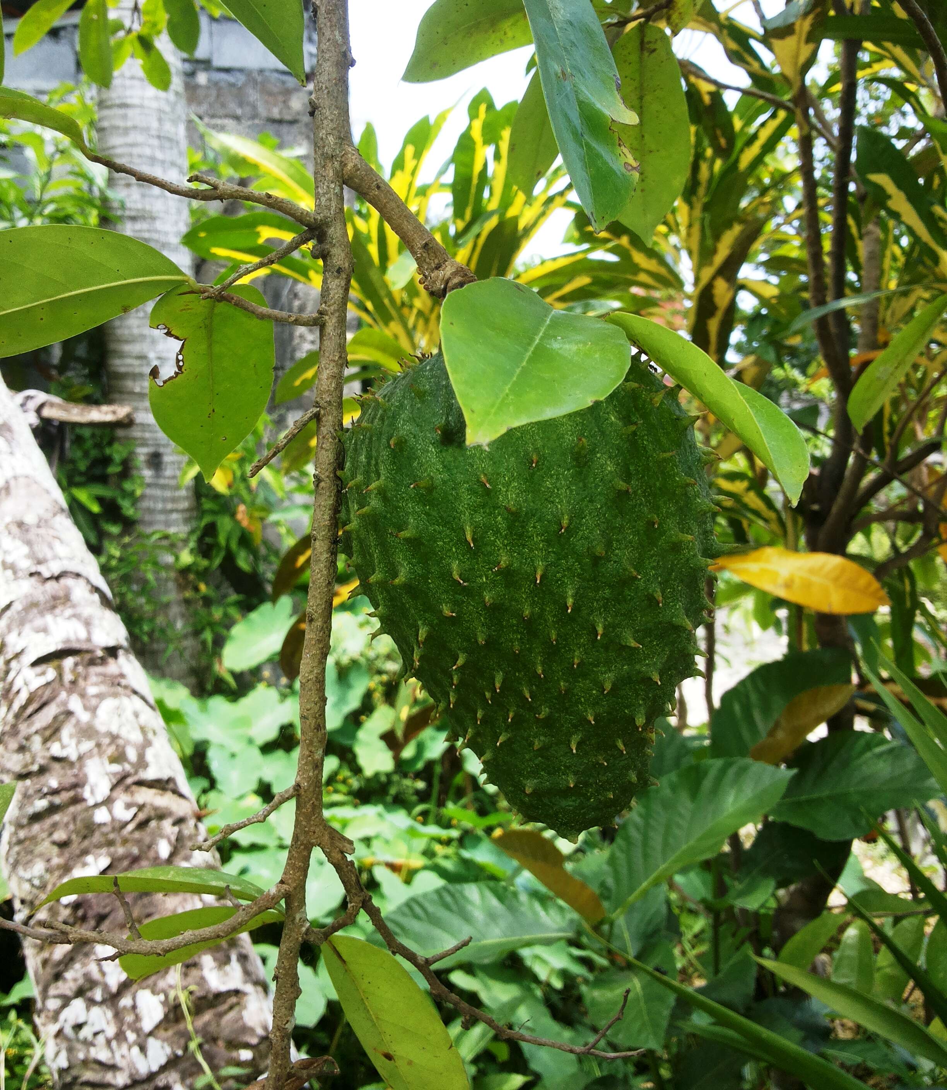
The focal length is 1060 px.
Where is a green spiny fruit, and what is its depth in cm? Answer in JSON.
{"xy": [539, 578], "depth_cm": 39.4}
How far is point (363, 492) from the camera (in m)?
0.418
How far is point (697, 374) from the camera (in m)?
0.321
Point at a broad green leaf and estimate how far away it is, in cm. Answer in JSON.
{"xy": [158, 882], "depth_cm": 37.1}
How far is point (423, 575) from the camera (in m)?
0.411
